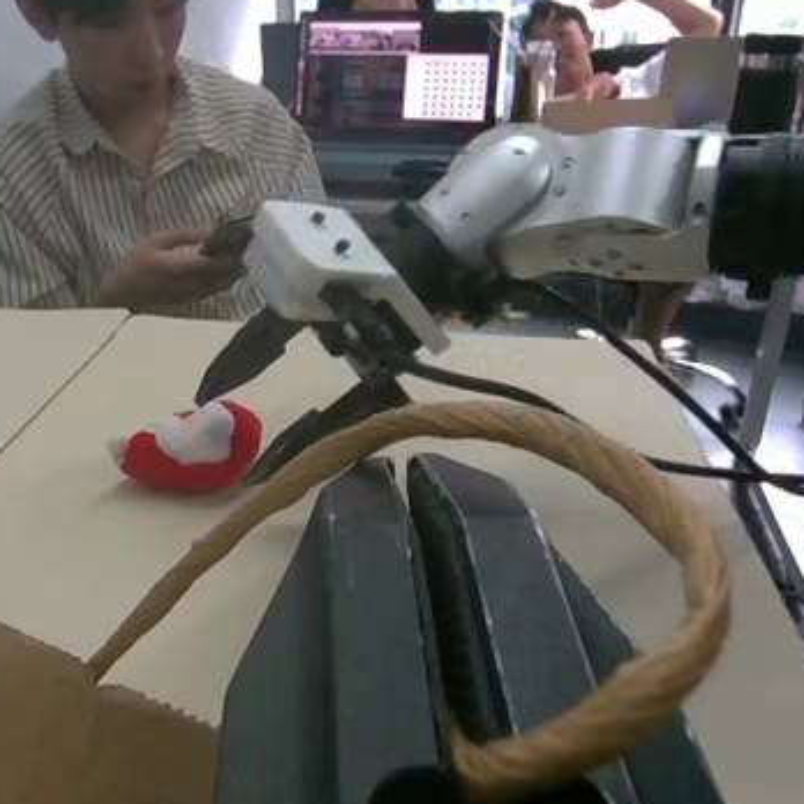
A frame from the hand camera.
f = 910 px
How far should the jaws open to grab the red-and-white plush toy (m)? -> ~0.044 metres.
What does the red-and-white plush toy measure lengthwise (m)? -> ~0.078 metres.
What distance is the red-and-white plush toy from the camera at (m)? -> ~0.483 metres.
